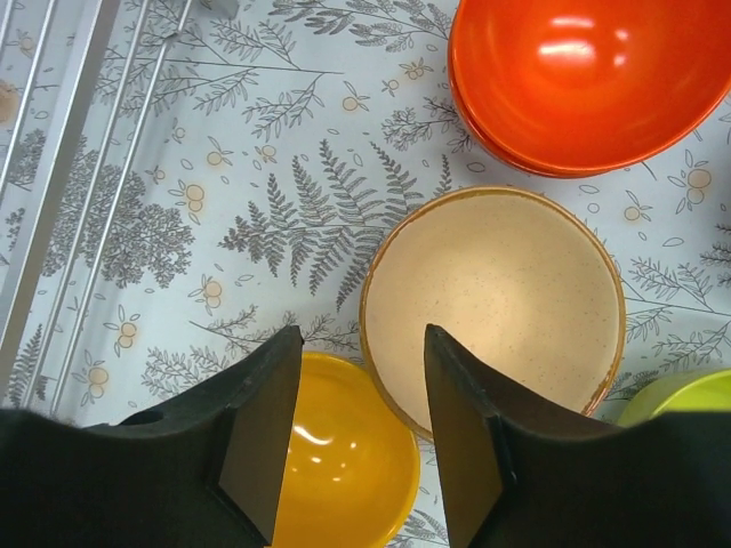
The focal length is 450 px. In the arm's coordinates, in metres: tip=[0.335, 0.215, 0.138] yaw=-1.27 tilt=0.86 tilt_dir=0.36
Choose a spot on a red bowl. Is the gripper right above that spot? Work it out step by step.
Red bowl: at (579, 86)
Spot straight below the gripper: (373, 317)
Error right in the image ≈ 0.098 m
Error up in the image ≈ 0.109 m
Image right, in the arm's axes = (cos(yaw), sin(yaw)) = (cos(-1.27), sin(-1.27)) = (0.296, -0.955)
Image up, in the arm's axes = (-sin(yaw), cos(yaw)) = (0.955, 0.296)
Move = error right × image right + error up × image up = 0.098 × (0.296, -0.955) + 0.109 × (0.955, 0.296) = (0.133, -0.061) m
New position = tip + move = (0.335, 0.215) + (0.133, -0.061) = (0.468, 0.154) m
Length of the move = √(0.133² + (-0.061)²) = 0.146 m
Lined up (within 0.02 m)? 0.146 ≥ 0.02, so no
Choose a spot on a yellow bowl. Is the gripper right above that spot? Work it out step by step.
Yellow bowl: at (351, 473)
Spot straight below the gripper: (373, 317)
Error right in the image ≈ -0.015 m
Error up in the image ≈ -0.094 m
Image right, in the arm's axes = (cos(yaw), sin(yaw)) = (cos(-1.27), sin(-1.27)) = (0.296, -0.955)
Image up, in the arm's axes = (-sin(yaw), cos(yaw)) = (0.955, 0.296)
Move = error right × image right + error up × image up = -0.015 × (0.296, -0.955) + (-0.094) × (0.955, 0.296) = (-0.094, -0.013) m
New position = tip + move = (0.335, 0.215) + (-0.094, -0.013) = (0.241, 0.202) m
Length of the move = √((-0.094)² + (-0.013)²) = 0.095 m
Lined up (within 0.02 m)? 0.095 ≥ 0.02, so no
